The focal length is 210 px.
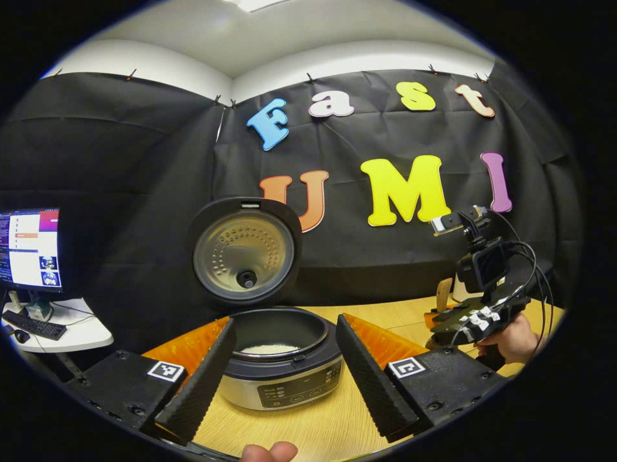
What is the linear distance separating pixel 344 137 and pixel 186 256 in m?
0.746

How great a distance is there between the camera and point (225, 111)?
3.186 feet

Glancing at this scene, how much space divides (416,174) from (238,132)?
900 mm

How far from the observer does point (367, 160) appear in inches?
27.64

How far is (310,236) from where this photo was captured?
0.761 metres

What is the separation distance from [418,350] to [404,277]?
676mm

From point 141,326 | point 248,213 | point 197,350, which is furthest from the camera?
point 141,326

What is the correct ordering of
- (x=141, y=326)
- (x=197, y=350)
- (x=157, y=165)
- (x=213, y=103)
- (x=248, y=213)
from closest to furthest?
(x=197, y=350)
(x=248, y=213)
(x=141, y=326)
(x=157, y=165)
(x=213, y=103)

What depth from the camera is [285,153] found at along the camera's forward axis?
33.05 inches

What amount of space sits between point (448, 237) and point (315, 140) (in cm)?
68.9

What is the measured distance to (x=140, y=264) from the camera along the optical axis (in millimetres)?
623

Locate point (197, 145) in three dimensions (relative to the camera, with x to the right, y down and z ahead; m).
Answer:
(-0.560, -0.511, 0.854)

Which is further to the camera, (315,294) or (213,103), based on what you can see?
(213,103)

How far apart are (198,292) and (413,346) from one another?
1.109ft

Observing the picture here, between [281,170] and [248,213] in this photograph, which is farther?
[281,170]

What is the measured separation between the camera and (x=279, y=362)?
0.635 ft

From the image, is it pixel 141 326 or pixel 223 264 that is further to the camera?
pixel 141 326

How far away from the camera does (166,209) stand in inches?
28.99

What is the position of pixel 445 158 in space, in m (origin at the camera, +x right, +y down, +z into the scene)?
(0.530, -0.308, 0.602)

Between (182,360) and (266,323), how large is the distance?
0.312m

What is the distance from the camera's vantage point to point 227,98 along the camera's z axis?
3.206 ft

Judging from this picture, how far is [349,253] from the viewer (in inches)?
28.26

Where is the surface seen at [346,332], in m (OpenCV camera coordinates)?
(0.026, 0.075, 0.116)
